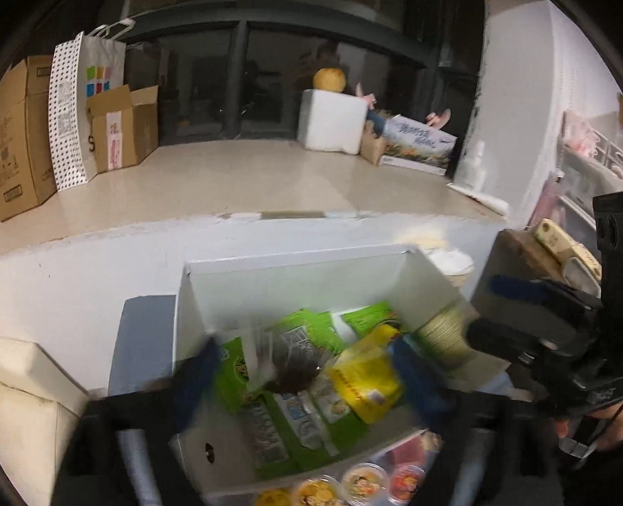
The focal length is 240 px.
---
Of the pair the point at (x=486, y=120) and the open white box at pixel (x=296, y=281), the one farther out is the point at (x=486, y=120).
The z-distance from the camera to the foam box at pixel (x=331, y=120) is 58 centimetres.
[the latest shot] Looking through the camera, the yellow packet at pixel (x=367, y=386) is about 22 centimetres away.
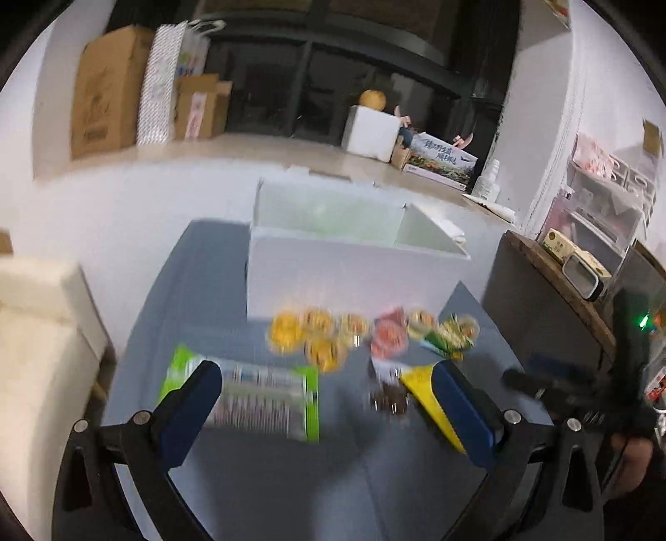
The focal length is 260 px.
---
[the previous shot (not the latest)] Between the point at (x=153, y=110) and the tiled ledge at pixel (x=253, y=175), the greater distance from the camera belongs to the point at (x=153, y=110).
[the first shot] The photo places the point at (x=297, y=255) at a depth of 25 centimetres.
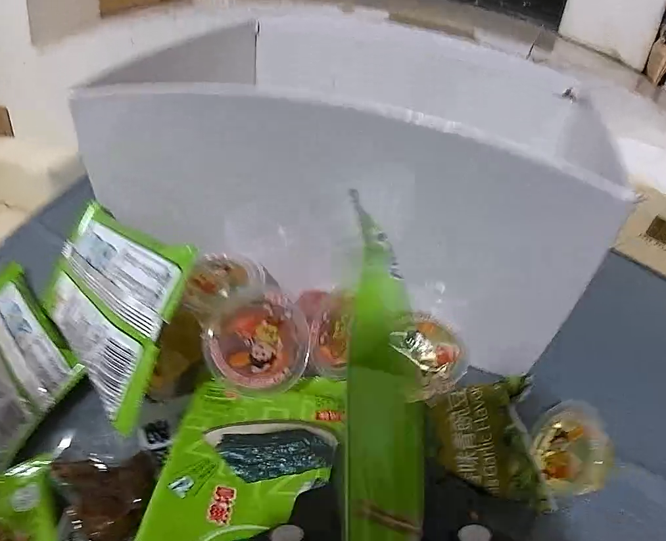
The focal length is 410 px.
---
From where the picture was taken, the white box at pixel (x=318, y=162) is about 16 centimetres away.
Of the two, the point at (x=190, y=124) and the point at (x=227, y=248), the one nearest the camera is the point at (x=190, y=124).
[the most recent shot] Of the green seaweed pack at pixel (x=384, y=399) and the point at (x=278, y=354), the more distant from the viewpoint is the point at (x=278, y=354).
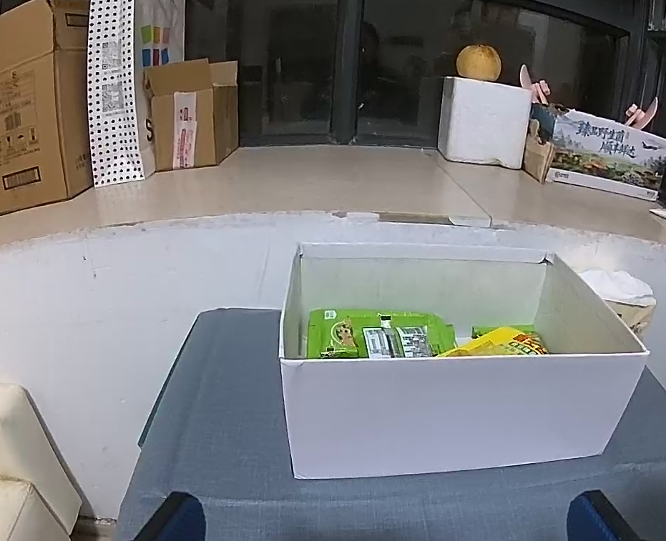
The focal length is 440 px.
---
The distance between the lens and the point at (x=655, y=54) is 80 centimetres.
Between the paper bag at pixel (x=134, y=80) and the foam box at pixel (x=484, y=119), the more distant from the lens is the foam box.
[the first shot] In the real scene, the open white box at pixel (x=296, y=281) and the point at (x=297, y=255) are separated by 4 centimetres, point to point.
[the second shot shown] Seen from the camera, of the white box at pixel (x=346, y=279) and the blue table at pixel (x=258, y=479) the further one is the white box.
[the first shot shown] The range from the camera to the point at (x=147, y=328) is 27 centimetres.
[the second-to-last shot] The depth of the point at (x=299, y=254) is 20 centimetres.
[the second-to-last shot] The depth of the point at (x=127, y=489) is 13 centimetres.
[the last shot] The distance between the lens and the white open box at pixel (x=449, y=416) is 29 centimetres.
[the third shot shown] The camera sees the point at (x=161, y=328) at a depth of 14 centimetres.
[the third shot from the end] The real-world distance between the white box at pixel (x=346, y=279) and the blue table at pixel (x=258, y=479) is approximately 22 centimetres.
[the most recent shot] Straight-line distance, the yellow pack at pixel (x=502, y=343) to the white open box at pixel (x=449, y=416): 17 centimetres.
